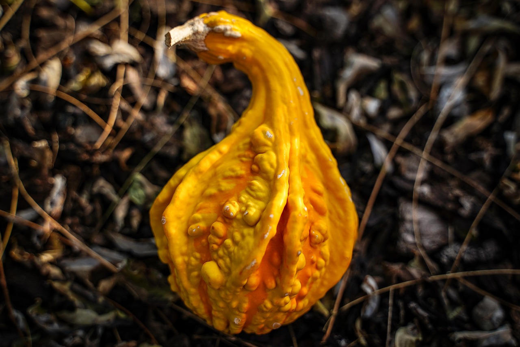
In this image, the depth of the dry brown leaf at (467, 127) is roughly nine inches.
The z-distance from the camera to the point at (321, 74) is ten inches.
When the dried twig at (430, 144) and the warty gourd at (256, 196) are compared by camera distance, the farther is the dried twig.
A string stretched from the dry brown leaf at (467, 127) to the dried twig at (430, 144) would measure one inch.
The camera sees the point at (427, 231) at a depth of nine inches.
